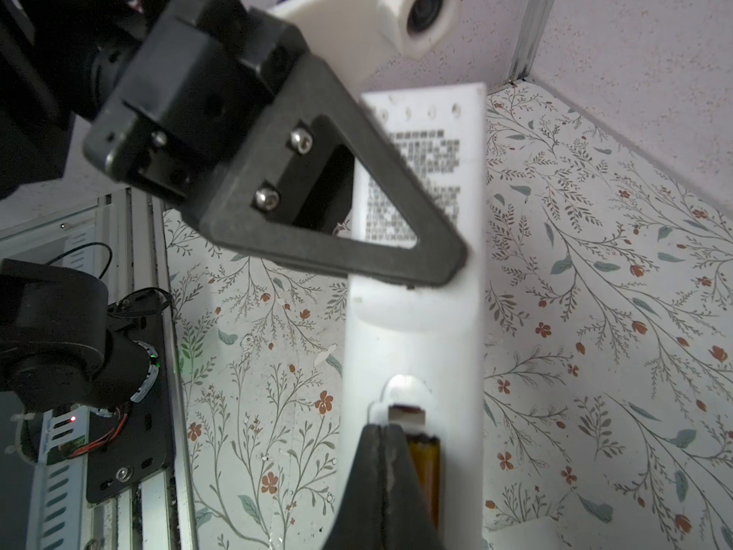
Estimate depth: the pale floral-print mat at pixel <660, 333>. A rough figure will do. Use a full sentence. The distance between the lens and the pale floral-print mat at pixel <660, 333> is 32 centimetres.
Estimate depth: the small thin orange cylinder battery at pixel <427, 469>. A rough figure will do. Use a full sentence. The distance between the lens and the small thin orange cylinder battery at pixel <427, 469> is 9 centimetres.
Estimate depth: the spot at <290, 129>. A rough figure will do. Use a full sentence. The distance between the lens and the spot at <290, 129> is 10 centimetres.
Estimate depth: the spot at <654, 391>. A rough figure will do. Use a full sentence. The distance between the lens and the spot at <654, 391> is 29 centimetres.
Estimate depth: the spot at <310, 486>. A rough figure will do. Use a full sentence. The distance between the lens and the spot at <310, 486> is 29 centimetres.
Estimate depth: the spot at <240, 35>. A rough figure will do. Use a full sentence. The distance between the lens and the spot at <240, 35> is 9 centimetres.
